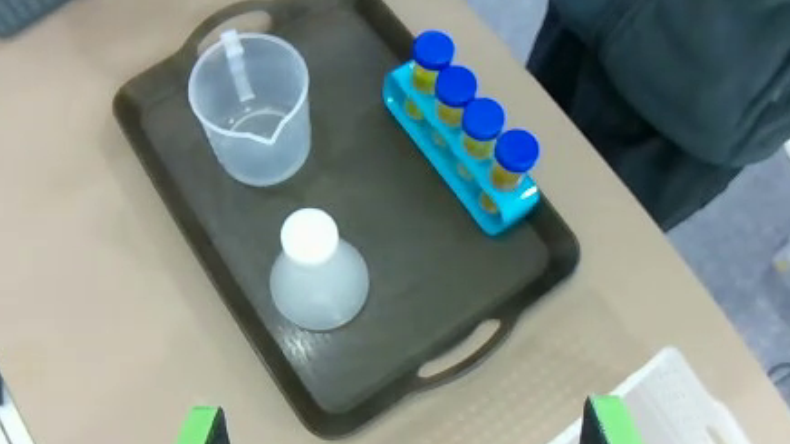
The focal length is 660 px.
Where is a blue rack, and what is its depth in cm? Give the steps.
Pixel: (441, 144)
Endpoints: (401, 68), (520, 220)
Apparent span = sqrt((520 - 401)**2 + (220 - 68)**2) = 193 px
Real span ~ 17.3 cm
Depth = focal length * real span / apparent span = 660 * 17.3 / 193 = 59.2 cm
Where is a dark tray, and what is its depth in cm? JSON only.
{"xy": [444, 279], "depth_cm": 57.7}
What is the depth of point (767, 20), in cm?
48.2
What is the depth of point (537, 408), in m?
0.548
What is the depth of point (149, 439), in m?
0.517
